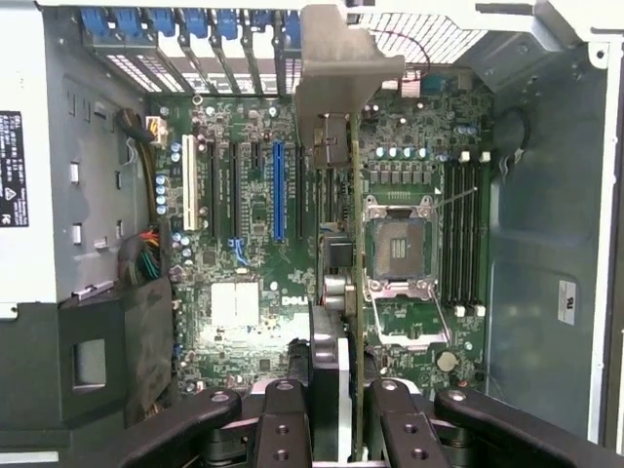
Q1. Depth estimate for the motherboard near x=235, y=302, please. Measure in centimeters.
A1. 36.4 cm.

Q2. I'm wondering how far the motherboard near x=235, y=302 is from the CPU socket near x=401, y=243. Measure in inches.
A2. 6.7 in.

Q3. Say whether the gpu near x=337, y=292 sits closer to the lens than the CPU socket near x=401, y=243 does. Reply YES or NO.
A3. YES.

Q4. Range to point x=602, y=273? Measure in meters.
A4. 0.233 m.

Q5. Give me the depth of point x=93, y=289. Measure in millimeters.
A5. 255 mm.

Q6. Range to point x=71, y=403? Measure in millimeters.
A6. 227 mm.

